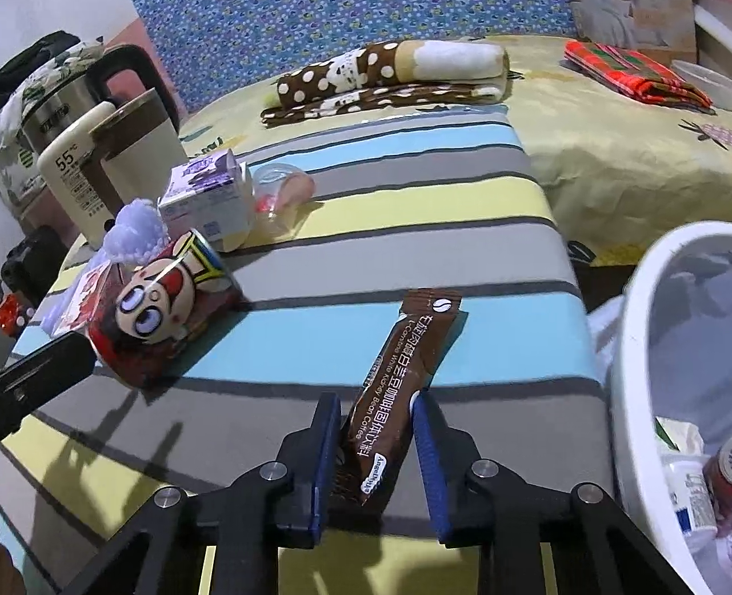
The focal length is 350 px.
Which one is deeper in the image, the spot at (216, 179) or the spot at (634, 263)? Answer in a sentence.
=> Between the spot at (216, 179) and the spot at (634, 263), the one that lies farther from the camera is the spot at (634, 263).
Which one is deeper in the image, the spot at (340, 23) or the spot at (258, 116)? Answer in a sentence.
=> Between the spot at (340, 23) and the spot at (258, 116), the one that lies farther from the camera is the spot at (340, 23).
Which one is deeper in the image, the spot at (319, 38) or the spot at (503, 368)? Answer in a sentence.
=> Between the spot at (319, 38) and the spot at (503, 368), the one that lies farther from the camera is the spot at (319, 38).
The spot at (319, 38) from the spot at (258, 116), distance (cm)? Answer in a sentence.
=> Between the spot at (319, 38) and the spot at (258, 116), the distance is 58.4 centimetres.
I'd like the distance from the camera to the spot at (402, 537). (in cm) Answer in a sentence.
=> From where the picture was taken, the spot at (402, 537) is about 9.6 centimetres away.
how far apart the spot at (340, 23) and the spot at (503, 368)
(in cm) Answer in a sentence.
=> The 3D distance between the spot at (340, 23) and the spot at (503, 368) comes to 137.5 centimetres.
